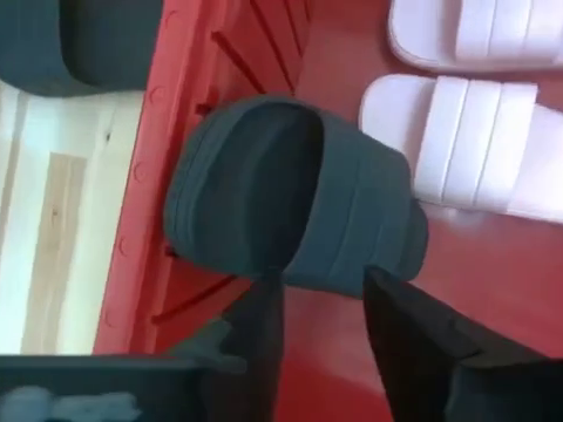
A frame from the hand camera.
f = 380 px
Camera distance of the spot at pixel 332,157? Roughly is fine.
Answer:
It's 0.18 m away.
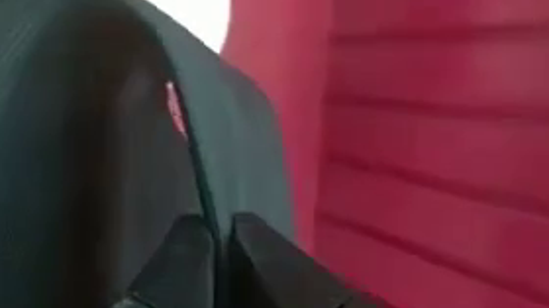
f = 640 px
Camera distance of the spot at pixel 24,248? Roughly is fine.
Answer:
It's 0.11 m away.
